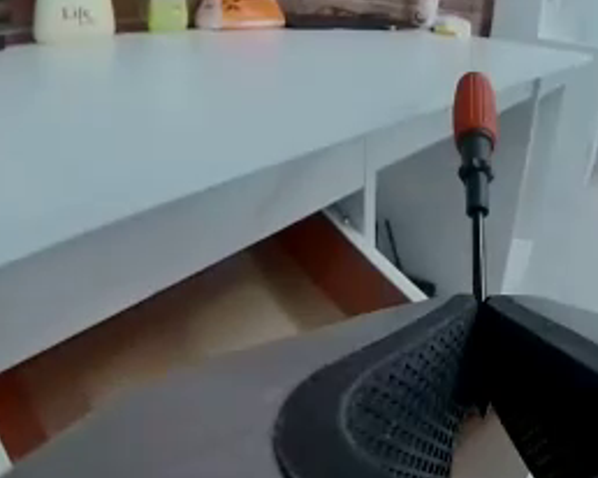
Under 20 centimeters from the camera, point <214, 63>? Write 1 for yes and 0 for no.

0

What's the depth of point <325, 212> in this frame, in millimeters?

approx. 321 millimeters

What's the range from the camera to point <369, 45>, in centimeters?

approx. 49.0 centimeters

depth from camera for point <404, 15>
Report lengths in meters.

approx. 0.979 meters

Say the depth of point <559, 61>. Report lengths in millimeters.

approx. 463 millimeters

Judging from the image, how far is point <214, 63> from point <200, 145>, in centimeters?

approx. 20.4 centimeters

